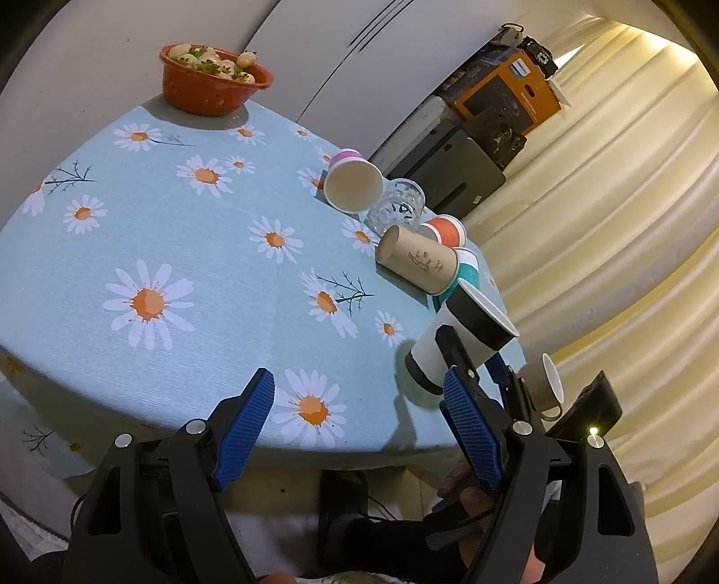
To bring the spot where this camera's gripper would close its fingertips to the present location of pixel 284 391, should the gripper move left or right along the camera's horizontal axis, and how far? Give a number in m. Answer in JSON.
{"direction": "left", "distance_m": 0.052}

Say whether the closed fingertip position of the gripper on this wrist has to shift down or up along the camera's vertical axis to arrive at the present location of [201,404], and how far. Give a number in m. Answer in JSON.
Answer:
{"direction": "down", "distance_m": 0.026}

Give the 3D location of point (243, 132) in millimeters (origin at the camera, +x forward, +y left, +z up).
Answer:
(310, 164, 234)

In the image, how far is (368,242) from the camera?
351 mm

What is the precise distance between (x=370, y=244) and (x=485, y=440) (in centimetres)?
30.4

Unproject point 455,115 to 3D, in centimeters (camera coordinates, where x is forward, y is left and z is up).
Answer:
(115.1, -49.3, 96.2)

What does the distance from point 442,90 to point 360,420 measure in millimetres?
1704

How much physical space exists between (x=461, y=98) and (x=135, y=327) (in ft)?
4.924

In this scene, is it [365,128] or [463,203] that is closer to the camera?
[463,203]

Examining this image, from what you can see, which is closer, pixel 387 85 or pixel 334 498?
pixel 334 498

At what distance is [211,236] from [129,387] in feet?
0.450

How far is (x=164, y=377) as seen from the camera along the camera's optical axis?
0.418 ft

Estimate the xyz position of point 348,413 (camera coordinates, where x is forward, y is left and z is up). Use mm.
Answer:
(199, 9, -86)

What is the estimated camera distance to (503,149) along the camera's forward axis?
3.524 feet

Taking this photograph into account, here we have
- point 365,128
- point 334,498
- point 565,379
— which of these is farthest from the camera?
point 365,128

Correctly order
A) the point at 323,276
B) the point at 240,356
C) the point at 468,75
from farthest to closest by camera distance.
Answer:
the point at 468,75 > the point at 323,276 > the point at 240,356

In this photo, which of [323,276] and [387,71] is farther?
[387,71]

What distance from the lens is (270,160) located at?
1.032 feet

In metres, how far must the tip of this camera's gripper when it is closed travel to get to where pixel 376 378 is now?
0.112

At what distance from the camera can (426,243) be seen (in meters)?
0.321

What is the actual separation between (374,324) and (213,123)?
33.7 centimetres

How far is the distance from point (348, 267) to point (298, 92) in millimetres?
1460

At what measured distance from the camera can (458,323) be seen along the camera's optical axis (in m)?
0.212

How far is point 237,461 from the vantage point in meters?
0.070

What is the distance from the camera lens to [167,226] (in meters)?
0.175

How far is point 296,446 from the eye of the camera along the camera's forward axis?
0.160 metres

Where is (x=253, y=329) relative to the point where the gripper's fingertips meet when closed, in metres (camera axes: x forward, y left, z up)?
(0.056, 0.076, 0.014)
